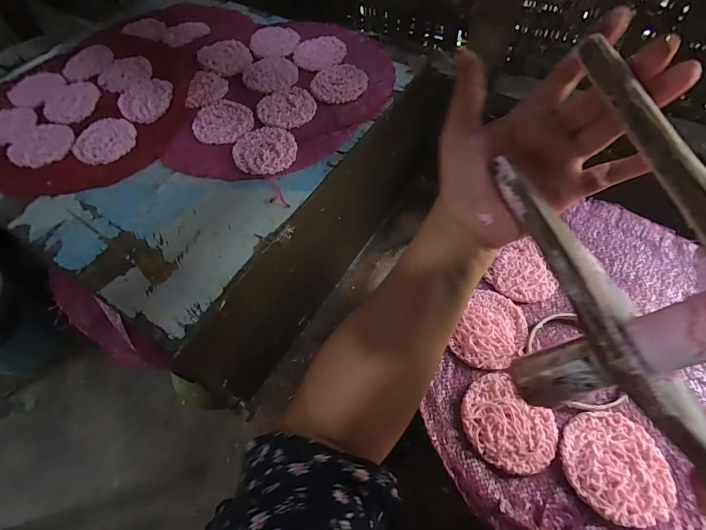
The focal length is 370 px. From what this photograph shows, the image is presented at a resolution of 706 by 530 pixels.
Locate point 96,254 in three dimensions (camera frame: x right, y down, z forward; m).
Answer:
(-0.273, -0.011, 0.390)

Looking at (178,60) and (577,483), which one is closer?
(577,483)

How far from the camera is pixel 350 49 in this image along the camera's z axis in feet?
1.85

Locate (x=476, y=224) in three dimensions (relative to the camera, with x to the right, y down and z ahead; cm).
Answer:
(8.2, -2.7, 24.5)

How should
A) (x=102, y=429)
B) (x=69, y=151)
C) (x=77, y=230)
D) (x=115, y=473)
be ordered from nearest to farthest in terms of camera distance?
(x=77, y=230) < (x=69, y=151) < (x=115, y=473) < (x=102, y=429)

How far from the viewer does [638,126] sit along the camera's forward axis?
0.19 meters

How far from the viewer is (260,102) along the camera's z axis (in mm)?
502

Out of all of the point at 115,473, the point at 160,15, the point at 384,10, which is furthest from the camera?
the point at 115,473

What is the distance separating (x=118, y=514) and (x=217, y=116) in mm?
1291

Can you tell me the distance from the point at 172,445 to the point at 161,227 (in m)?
1.14

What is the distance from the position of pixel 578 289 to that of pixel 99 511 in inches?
56.96

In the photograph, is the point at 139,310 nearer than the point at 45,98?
Yes

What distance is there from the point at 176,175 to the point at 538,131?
0.40m

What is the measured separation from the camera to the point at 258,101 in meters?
0.51

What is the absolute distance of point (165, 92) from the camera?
51.0cm

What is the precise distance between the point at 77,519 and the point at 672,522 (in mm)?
1410

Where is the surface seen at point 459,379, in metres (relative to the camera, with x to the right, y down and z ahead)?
(0.099, 0.107, 0.341)

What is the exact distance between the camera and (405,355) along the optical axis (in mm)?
247

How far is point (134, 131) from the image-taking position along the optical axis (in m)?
0.49

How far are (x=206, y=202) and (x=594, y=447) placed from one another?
45.2 cm

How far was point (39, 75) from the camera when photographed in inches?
22.02

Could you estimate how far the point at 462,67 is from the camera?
233mm

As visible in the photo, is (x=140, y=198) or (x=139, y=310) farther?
(x=140, y=198)
